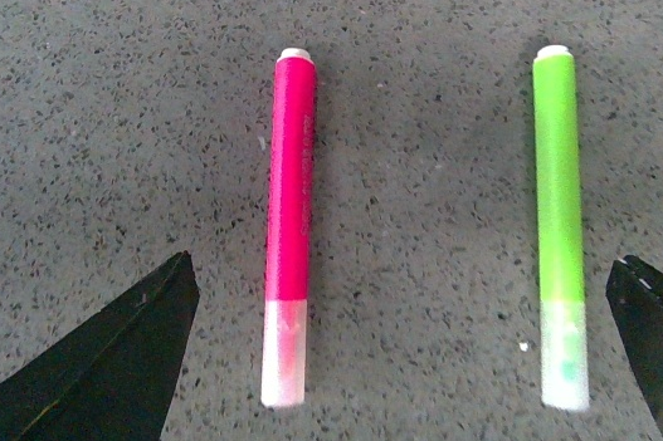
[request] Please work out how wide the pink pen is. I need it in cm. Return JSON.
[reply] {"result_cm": 1.5}
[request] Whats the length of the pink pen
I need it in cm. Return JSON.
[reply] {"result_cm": 13.1}
